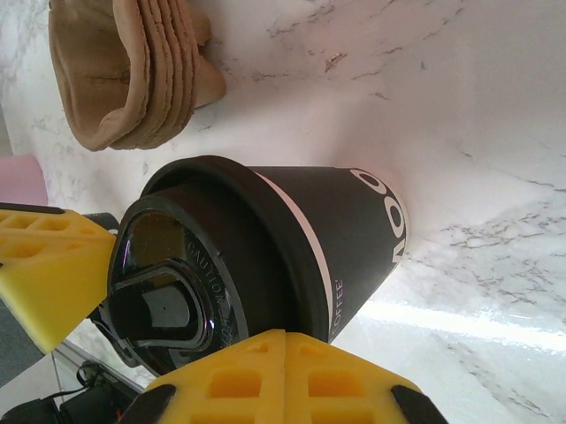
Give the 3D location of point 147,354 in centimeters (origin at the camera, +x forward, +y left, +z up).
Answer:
(12.3, 4.8, -5.0)

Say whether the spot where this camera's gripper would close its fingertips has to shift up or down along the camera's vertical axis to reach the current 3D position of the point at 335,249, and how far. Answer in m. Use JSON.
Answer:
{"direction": "up", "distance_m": 0.025}

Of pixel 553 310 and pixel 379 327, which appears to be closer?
pixel 553 310

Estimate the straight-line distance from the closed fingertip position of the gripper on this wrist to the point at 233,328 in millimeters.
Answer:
16

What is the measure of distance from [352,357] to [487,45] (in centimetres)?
14.1

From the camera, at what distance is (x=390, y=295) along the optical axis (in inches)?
7.67

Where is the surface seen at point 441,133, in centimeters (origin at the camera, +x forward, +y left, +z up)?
(16.1, -7.4, 3.8)

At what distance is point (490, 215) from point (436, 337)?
7.1 centimetres

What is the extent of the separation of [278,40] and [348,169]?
0.102m

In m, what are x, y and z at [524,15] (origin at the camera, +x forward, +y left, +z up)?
(0.134, -0.094, 0.078)

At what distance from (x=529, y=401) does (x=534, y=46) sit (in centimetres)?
15.5

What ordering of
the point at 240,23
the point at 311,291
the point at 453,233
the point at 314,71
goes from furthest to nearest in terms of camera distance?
the point at 240,23 → the point at 314,71 → the point at 453,233 → the point at 311,291

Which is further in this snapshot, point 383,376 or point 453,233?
point 453,233

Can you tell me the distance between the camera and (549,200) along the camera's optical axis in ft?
0.460

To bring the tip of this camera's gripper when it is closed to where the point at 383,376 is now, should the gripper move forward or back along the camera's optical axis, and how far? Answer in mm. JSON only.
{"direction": "back", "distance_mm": 26}

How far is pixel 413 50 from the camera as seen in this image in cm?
16.2

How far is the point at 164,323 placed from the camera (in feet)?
0.386

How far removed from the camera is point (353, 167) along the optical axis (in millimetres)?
194

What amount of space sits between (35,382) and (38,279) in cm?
80.3

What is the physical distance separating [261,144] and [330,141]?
55mm

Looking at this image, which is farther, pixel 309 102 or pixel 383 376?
pixel 309 102

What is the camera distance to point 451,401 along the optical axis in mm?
183

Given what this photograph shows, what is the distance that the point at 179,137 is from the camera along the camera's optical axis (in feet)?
0.960

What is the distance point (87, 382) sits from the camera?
21.81 inches

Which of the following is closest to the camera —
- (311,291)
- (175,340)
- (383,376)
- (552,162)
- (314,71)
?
(383,376)

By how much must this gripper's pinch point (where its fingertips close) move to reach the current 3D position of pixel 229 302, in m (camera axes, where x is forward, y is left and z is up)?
(0.004, 0.015, 0.012)

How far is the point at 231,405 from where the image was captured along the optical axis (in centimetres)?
5.8
